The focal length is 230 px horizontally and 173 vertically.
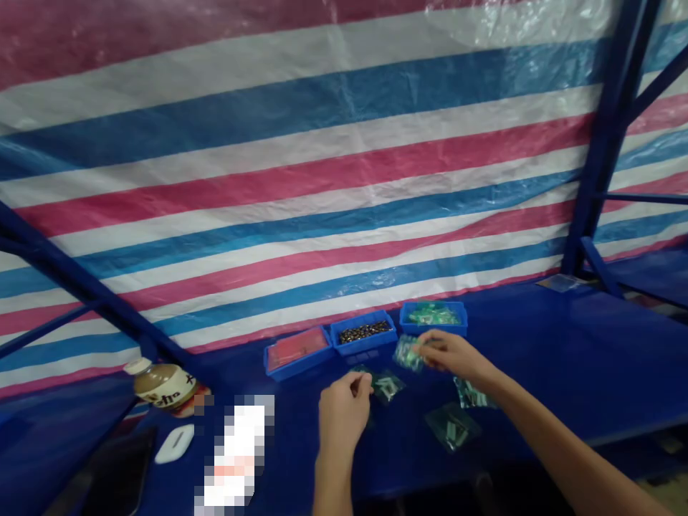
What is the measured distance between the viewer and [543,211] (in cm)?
51.6

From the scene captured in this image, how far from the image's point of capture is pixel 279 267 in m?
0.623

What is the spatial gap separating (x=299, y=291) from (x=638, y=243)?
3.312ft

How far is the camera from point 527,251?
56.2 cm

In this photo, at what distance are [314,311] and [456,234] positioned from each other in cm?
49.0

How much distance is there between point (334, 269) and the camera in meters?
0.647

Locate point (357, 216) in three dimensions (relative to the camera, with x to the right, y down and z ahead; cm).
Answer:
(3.2, -12.4, 50.7)

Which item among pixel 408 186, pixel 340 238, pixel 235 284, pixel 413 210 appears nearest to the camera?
pixel 408 186

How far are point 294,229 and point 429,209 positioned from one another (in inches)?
12.62

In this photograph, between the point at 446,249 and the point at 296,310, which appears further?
the point at 296,310

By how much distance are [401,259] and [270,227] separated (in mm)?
364

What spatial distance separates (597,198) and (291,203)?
0.704m

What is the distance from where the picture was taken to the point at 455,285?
0.626m

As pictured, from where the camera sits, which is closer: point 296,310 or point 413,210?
point 413,210

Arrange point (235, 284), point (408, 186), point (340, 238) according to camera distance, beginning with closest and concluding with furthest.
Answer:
point (408, 186) < point (340, 238) < point (235, 284)

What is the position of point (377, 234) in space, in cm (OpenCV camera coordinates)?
(8.3, -7.6, 54.5)

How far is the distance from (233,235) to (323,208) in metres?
0.240

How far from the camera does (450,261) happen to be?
61.5 cm

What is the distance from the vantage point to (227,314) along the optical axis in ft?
2.187

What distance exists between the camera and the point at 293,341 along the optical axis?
21.34 inches

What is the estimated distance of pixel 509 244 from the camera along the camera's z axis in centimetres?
57.7

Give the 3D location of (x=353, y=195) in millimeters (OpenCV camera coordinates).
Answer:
(20, -169, 465)
